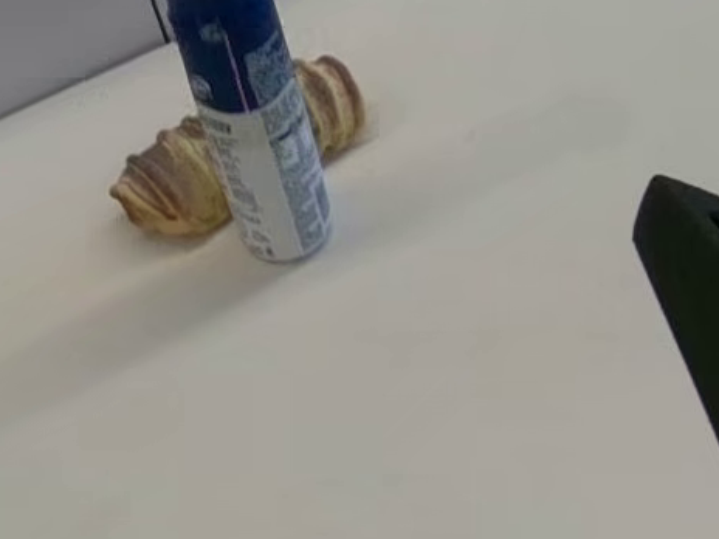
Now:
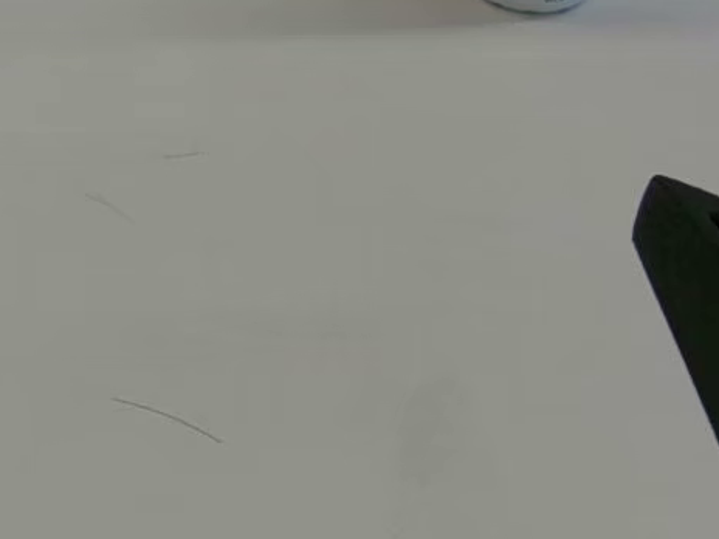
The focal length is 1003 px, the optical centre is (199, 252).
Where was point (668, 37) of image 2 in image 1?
[397, 242]
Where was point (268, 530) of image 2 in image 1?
out of view
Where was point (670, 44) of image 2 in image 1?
[400, 249]
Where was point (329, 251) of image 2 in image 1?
out of view
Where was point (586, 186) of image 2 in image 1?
[378, 420]
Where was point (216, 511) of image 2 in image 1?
out of view
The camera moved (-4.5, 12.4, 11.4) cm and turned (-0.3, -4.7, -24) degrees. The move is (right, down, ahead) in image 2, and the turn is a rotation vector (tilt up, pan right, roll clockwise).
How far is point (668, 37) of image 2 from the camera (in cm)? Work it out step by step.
Match in image 1: (397, 242)
Lens distortion: small
Without the rotation = (397, 242) rotated by (0.3, 4.7, 24) degrees = (469, 337)
Disparity in y = 337 - 37 = 300 px
Pixels from centre = 337 - 252 = 85 px
Depth = (focal length · move down - pixels from centre · move ahead) / disparity = (1003 · 12.4 - 85 · 11.4) / 300 = (12437.2 - 969) / 300 = 11468.2 / 300 = 38.2 cm
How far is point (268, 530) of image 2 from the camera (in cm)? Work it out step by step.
Match in image 1: out of view, so can't triangulate
Estimated depth ≈ 22.3 cm
